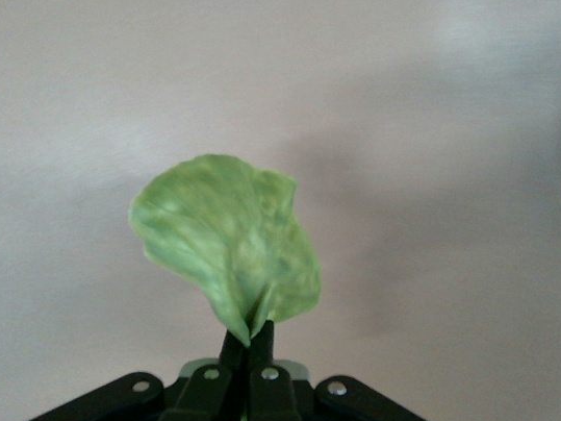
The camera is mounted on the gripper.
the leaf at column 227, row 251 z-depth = 13.5 centimeters
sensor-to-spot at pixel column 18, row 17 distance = 23.1 centimeters
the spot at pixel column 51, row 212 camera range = 25.7 centimeters
